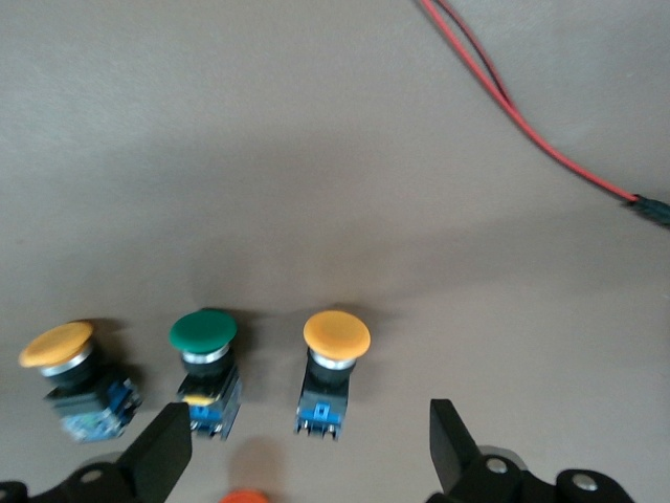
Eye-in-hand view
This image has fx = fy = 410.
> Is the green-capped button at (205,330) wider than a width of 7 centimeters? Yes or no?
No.
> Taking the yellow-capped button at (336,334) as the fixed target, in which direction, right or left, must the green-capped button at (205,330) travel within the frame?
right
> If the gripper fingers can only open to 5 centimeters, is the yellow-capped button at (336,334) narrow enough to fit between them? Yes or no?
Yes.
